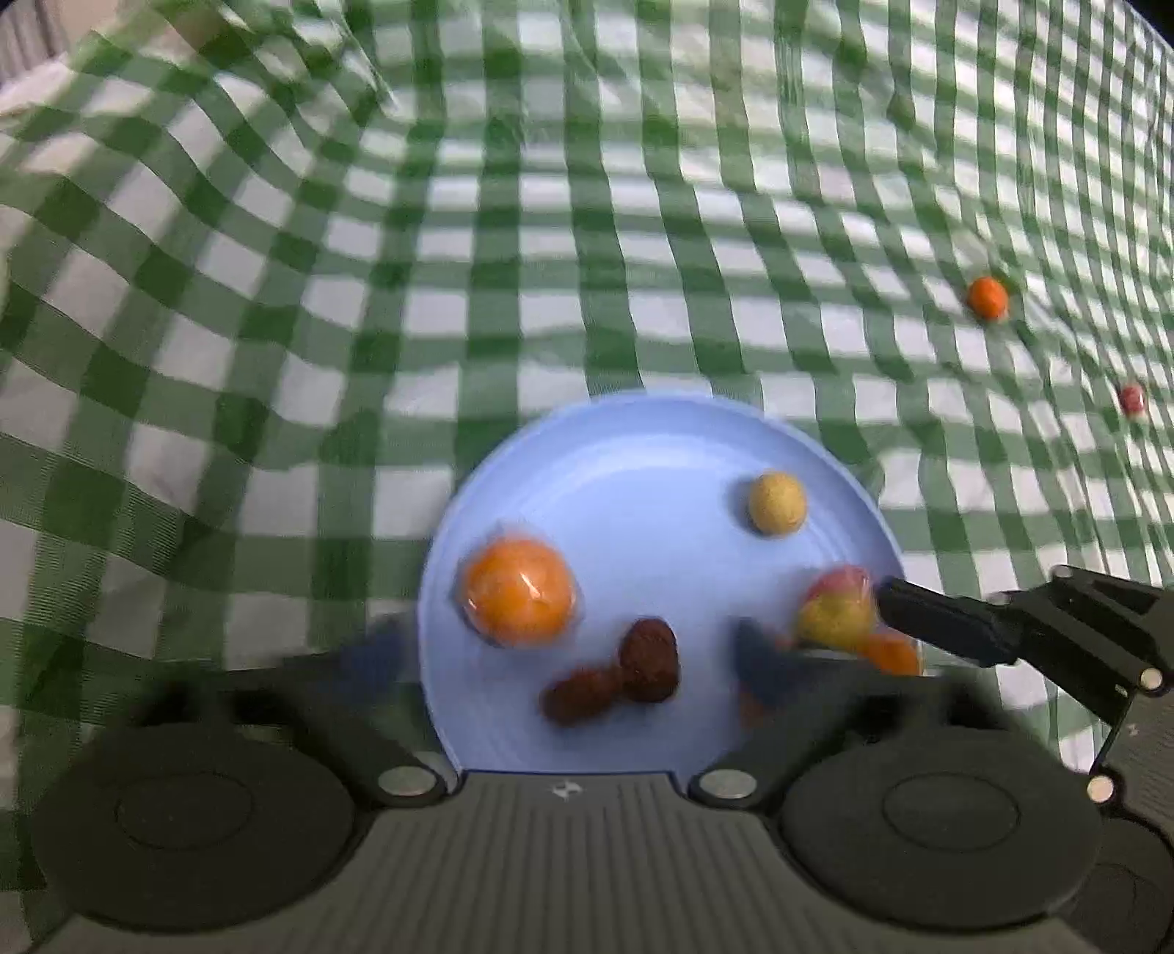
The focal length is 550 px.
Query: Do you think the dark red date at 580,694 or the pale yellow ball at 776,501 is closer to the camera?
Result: The dark red date, it seems.
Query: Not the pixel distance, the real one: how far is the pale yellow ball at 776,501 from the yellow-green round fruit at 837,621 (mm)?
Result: The distance is about 56 mm.
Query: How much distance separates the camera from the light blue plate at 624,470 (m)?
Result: The depth is 0.227 m.
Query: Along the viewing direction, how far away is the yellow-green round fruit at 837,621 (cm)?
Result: It's 18.9 cm away.
